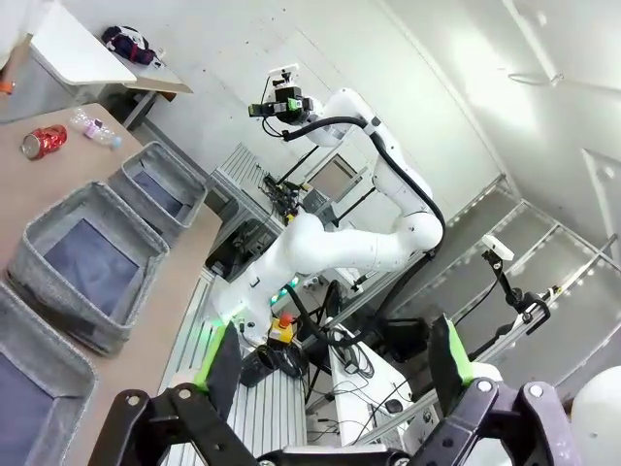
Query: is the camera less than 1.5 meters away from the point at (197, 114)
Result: No.
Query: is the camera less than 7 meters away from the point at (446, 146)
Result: Yes.
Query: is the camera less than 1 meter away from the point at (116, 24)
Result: No.
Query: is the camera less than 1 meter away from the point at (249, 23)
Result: No.
